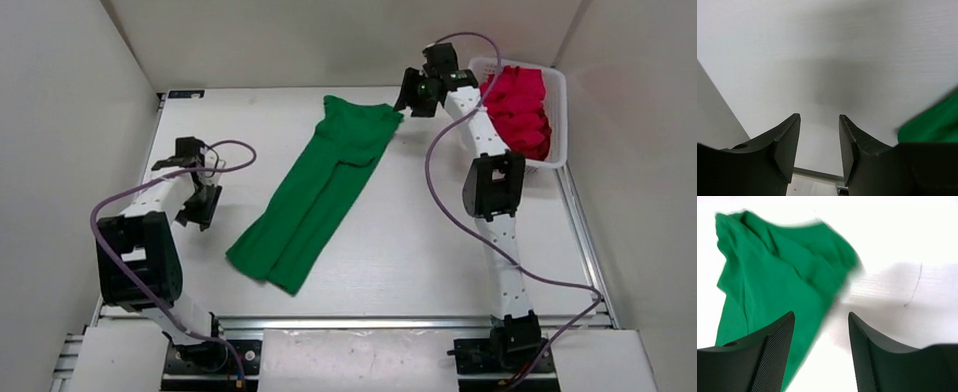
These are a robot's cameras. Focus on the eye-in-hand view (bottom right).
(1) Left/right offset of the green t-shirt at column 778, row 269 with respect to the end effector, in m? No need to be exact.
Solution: left by 0.07 m
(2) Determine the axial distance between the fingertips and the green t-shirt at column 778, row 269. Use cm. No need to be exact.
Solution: approx. 10 cm
